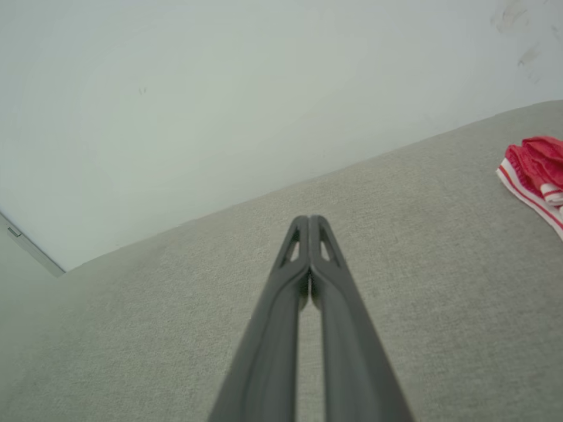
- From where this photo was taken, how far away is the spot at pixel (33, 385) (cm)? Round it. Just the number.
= 34
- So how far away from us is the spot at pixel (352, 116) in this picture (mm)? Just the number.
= 606
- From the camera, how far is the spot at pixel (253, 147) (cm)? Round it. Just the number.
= 68
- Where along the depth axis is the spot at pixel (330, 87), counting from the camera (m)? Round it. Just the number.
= 0.58
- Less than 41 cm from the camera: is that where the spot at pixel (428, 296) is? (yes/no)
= yes
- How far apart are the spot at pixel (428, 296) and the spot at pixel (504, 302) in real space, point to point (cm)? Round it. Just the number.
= 5
